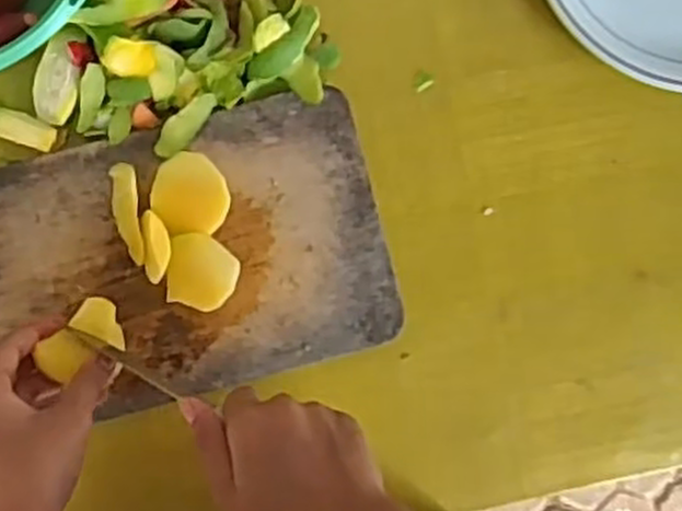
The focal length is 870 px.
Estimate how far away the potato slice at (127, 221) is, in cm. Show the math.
Opposite edges: (126, 163), (138, 266)
Real span: about 6.4 cm
Span in pixels = sqrt((138 - 126)^2 + (266 - 163)^2) = 104 px
Depth = focal length * real span / span in pixels = 870 * 6.4 / 104 = 53.5 cm
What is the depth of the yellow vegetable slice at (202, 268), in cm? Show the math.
Opposite edges: (202, 233), (202, 313)
Real span: about 4.8 cm
Span in pixels = 313 - 233 = 80 px
Depth = focal length * real span / span in pixels = 870 * 4.8 / 80 = 52.2 cm
